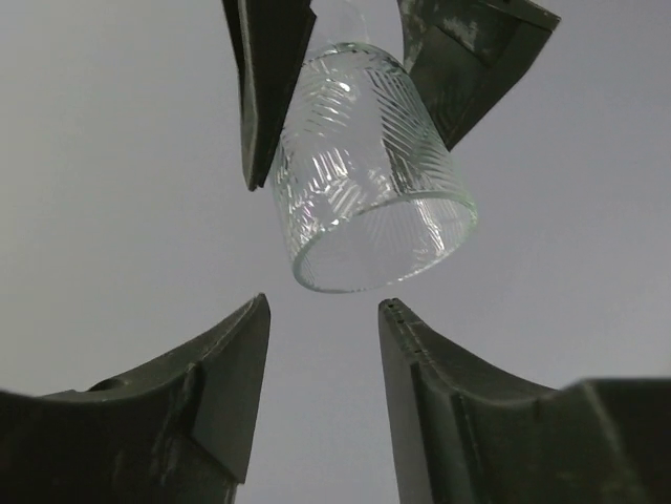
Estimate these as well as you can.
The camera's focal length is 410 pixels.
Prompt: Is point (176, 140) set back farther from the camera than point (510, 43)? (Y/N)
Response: Y

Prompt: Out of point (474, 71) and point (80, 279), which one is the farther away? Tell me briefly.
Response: Probably point (80, 279).

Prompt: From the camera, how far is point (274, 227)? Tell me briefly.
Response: Estimated at 51.4 centimetres.

